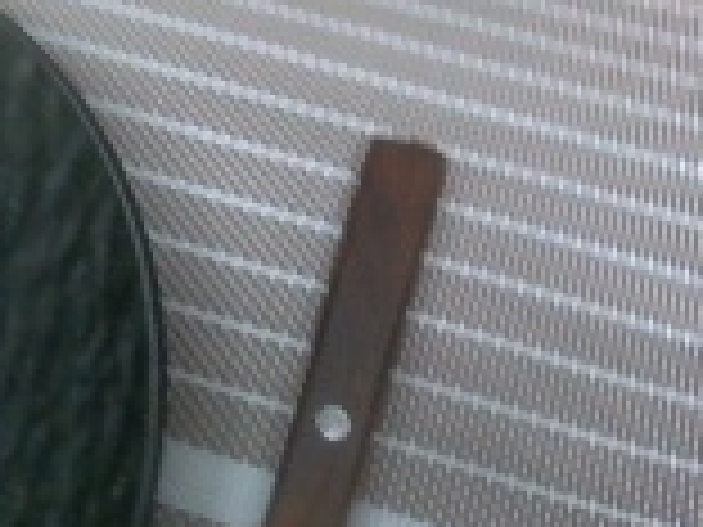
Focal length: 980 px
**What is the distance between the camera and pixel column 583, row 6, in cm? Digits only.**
23.7

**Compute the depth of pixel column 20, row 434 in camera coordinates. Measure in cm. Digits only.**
16.0

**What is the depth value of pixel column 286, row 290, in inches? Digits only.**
7.6

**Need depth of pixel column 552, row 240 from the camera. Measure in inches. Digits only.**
8.0

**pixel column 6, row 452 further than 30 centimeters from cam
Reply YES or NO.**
NO

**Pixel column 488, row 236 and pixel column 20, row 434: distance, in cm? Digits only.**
9.9

